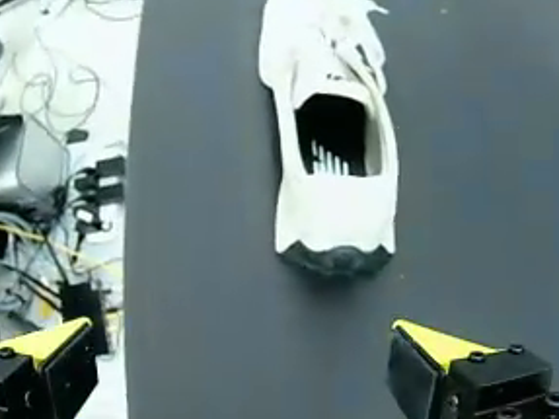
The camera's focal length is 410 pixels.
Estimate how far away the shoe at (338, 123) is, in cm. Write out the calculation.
Actual size ≈ 7.8 cm
Edges: (278, 129), (391, 119)
Apparent size = √((391 − 278)² + (129 − 119)²) = 113 px
Distance from the camera = focal length × actual size / apparent size = 410 × 7.8 / 113 = 28.3 cm
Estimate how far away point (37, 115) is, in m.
1.424
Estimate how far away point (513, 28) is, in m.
0.378
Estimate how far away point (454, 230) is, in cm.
30.4
